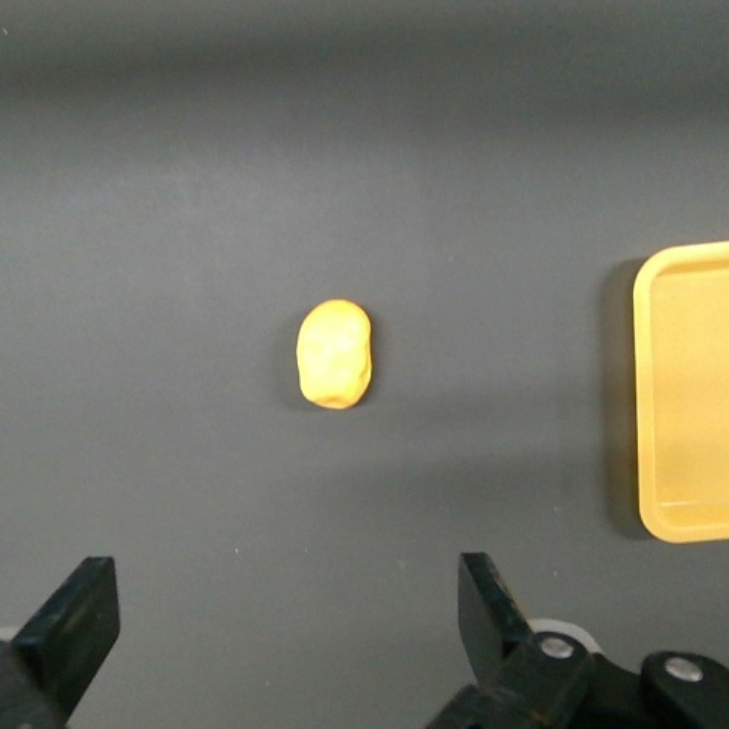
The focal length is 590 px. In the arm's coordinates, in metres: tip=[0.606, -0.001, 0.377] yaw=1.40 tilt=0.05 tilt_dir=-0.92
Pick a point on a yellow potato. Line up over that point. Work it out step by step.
Yellow potato: at (333, 357)
Where the gripper would land: (327, 395)
Error right in the image ≈ 0.006 m
Error up in the image ≈ 0.032 m
Image right, in the arm's axes = (cos(yaw), sin(yaw)) = (cos(1.40), sin(1.40)) = (0.170, 0.985)
Image up, in the arm's axes = (-sin(yaw), cos(yaw)) = (-0.985, 0.170)
Move = error right × image right + error up × image up = 0.006 × (0.170, 0.985) + 0.032 × (-0.985, 0.170) = (-0.030, 0.011) m
New position = tip + move = (0.606, -0.001) + (-0.030, 0.011) = (0.576, 0.010) m
Length of the move = √((-0.030)² + 0.011²) = 0.032 m
Already lined up (within 0.02 m)? 0.032 ≥ 0.02, so no
